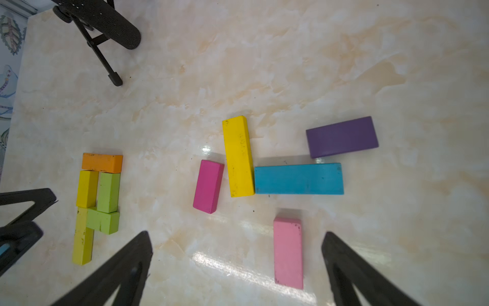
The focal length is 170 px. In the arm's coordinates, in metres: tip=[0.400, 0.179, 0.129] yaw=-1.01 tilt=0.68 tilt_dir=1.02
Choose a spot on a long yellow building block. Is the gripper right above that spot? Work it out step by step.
Long yellow building block: pixel (89, 176)
Going straight down, the gripper lands at: (273, 207)
Error right in the image ≈ -0.322 m
Error up in the image ≈ 0.030 m
Image right, in the arm's axes = (cos(yaw), sin(yaw)) = (cos(-1.01), sin(-1.01)) = (0.532, -0.847)
Image up, in the arm's axes = (-sin(yaw), cos(yaw)) = (0.847, 0.532)
Move = error right × image right + error up × image up = -0.322 × (0.532, -0.847) + 0.030 × (0.847, 0.532) = (-0.146, 0.289) m
New position = tip + move = (0.400, 0.179) + (-0.146, 0.289) = (0.254, 0.468) m
Distance to move = √((-0.146)² + 0.289²) = 0.324 m
Lined up (within 0.02 m)? 0.324 ≥ 0.02, so no
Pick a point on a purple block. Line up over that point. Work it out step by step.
Purple block: pixel (349, 136)
Going straight down, the gripper lands at: (273, 207)
Error right in the image ≈ 0.079 m
Error up in the image ≈ 0.072 m
Image right, in the arm's axes = (cos(yaw), sin(yaw)) = (cos(-1.01), sin(-1.01)) = (0.532, -0.847)
Image up, in the arm's axes = (-sin(yaw), cos(yaw)) = (0.847, 0.532)
Move = error right × image right + error up × image up = 0.079 × (0.532, -0.847) + 0.072 × (0.847, 0.532) = (0.103, -0.029) m
New position = tip + move = (0.400, 0.179) + (0.103, -0.029) = (0.503, 0.150) m
Distance to move = √(0.103² + (-0.029)²) = 0.107 m
Already lined up (within 0.02 m)? 0.107 ≥ 0.02, so no
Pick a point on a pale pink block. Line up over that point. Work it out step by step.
Pale pink block: pixel (287, 233)
Going straight down, the gripper lands at: (273, 207)
Error right in the image ≈ 0.017 m
Error up in the image ≈ -0.020 m
Image right, in the arm's axes = (cos(yaw), sin(yaw)) = (cos(-1.01), sin(-1.01)) = (0.532, -0.847)
Image up, in the arm's axes = (-sin(yaw), cos(yaw)) = (0.847, 0.532)
Move = error right × image right + error up × image up = 0.017 × (0.532, -0.847) + (-0.020) × (0.847, 0.532) = (-0.008, -0.025) m
New position = tip + move = (0.400, 0.179) + (-0.008, -0.025) = (0.392, 0.154) m
Distance to move = √((-0.008)² + (-0.025)²) = 0.026 m
Already lined up (within 0.02 m)? 0.026 ≥ 0.02, so no
